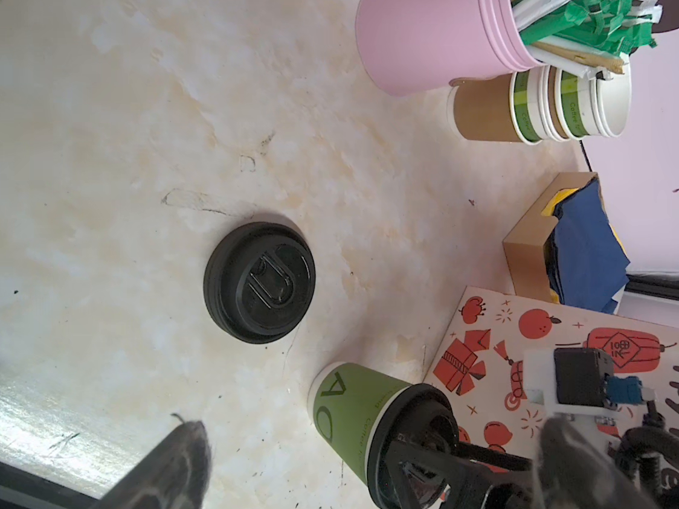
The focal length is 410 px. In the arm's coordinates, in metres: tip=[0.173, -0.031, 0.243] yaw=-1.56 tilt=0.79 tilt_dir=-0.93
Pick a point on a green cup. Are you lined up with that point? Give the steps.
Green cup: pixel (348, 416)
Where the gripper would land if lowered straight down: (142, 285)
Gap right in the picture ≈ 0.130 m
Gap up in the picture ≈ -0.104 m
Picture right, in the arm's axes = (cos(yaw), sin(yaw)) = (cos(-1.56), sin(-1.56)) = (0.011, -1.000)
Picture up, in the arm's axes = (-sin(yaw), cos(yaw)) = (1.000, 0.011)
Move = gap right × picture right + gap up × picture up = 0.130 × (0.011, -1.000) + (-0.104) × (1.000, 0.011) = (-0.103, -0.131) m
Goal = tip + move = (0.173, -0.031) + (-0.103, -0.131) = (0.070, -0.162) m
Length of the move = √((-0.103)² + (-0.131)²) = 0.167 m
Lined up (within 0.02 m)? 0.167 ≥ 0.02, so no
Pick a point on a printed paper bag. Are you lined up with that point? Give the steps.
Printed paper bag: pixel (491, 334)
Where the gripper would land if lowered straight down: (142, 285)
Gap right in the picture ≈ 0.329 m
Gap up in the picture ≈ -0.083 m
Picture right, in the arm's axes = (cos(yaw), sin(yaw)) = (cos(-1.56), sin(-1.56)) = (0.011, -1.000)
Picture up, in the arm's axes = (-sin(yaw), cos(yaw)) = (1.000, 0.011)
Move = gap right × picture right + gap up × picture up = 0.329 × (0.011, -1.000) + (-0.083) × (1.000, 0.011) = (-0.079, -0.330) m
Goal = tip + move = (0.173, -0.031) + (-0.079, -0.330) = (0.094, -0.361) m
Length of the move = √((-0.079)² + (-0.330)²) = 0.339 m
Lined up (within 0.02 m)? 0.339 ≥ 0.02, so no
